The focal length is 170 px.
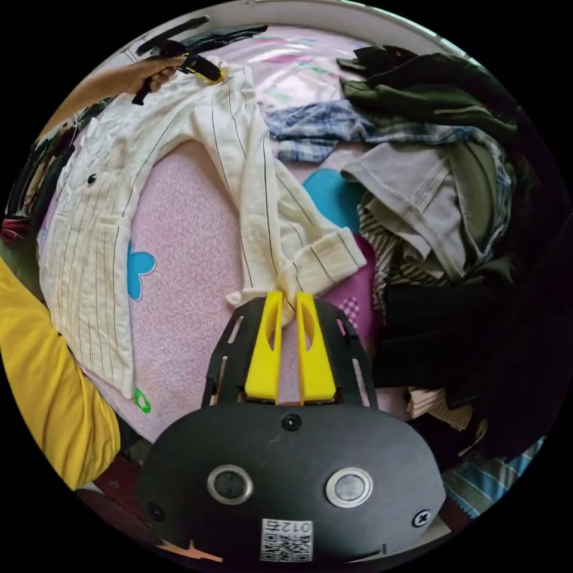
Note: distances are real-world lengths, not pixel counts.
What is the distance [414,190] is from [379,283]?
10.2 centimetres

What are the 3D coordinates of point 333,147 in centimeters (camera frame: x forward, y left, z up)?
(15.7, -5.7, 17.9)

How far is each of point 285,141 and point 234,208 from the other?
0.107m

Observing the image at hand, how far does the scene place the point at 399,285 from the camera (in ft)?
0.494

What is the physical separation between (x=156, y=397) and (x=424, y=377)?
283 millimetres

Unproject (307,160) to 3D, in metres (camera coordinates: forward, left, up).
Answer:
(0.154, -0.022, 0.147)

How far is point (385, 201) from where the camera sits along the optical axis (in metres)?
0.130

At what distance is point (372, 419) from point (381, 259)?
0.152m

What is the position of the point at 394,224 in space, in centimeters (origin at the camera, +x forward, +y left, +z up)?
(13.4, -10.3, 6.5)

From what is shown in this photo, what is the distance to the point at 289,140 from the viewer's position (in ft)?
0.491

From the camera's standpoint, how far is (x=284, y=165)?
0.516ft

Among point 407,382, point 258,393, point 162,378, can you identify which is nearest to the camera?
point 258,393

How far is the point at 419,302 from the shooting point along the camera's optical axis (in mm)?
130

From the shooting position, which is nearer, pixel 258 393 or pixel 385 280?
pixel 258 393

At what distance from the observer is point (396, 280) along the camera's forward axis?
0.514 ft

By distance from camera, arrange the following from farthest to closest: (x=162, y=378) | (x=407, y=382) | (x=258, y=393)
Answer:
(x=407, y=382) → (x=162, y=378) → (x=258, y=393)

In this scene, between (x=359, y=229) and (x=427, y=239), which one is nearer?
(x=427, y=239)

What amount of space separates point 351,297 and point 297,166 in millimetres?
160

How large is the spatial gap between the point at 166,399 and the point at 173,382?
25 millimetres

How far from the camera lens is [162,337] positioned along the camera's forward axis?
0.119 m

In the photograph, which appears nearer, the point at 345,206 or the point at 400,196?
the point at 400,196

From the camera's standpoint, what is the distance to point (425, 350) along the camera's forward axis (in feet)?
0.418

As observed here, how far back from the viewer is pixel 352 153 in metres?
0.162
